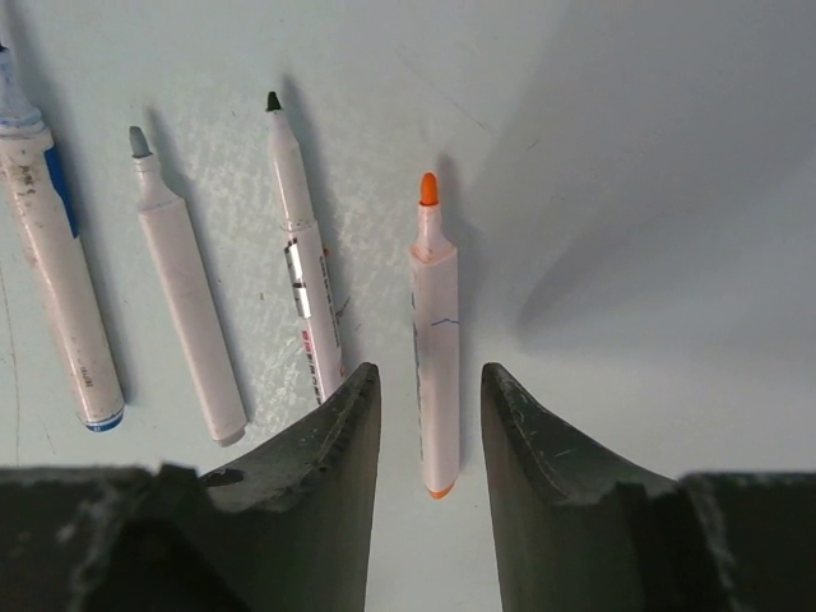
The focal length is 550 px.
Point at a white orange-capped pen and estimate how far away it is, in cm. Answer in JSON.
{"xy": [432, 254], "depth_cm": 13.6}
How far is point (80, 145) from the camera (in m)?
0.15
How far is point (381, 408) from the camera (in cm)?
18.1
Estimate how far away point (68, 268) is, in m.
0.16
